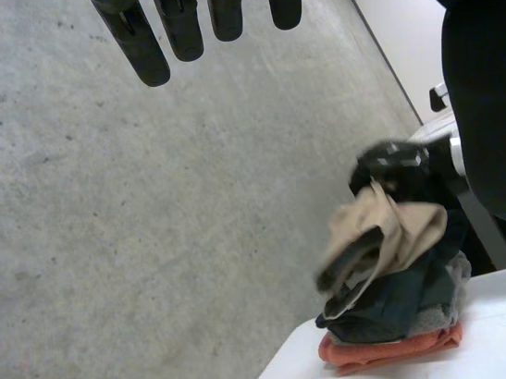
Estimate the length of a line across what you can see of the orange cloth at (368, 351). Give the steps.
Real size ≈ 22.2 cm
Edges: (319, 355), (458, 344)
Apparent size = √((458 - 319)² + (355 - 344)²) = 139 px
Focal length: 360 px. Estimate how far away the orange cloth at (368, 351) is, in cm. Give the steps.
Depth = focal length × real size / apparent size = 360 × 22.2 / 139 = 57.5 cm
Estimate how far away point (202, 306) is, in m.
0.722
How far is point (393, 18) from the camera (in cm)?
244.9
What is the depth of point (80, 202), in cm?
62.8
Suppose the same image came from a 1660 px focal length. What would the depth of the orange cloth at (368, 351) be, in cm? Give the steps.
Depth = focal length × real size / apparent size = 1660 × 22.2 / 139 = 265.1 cm
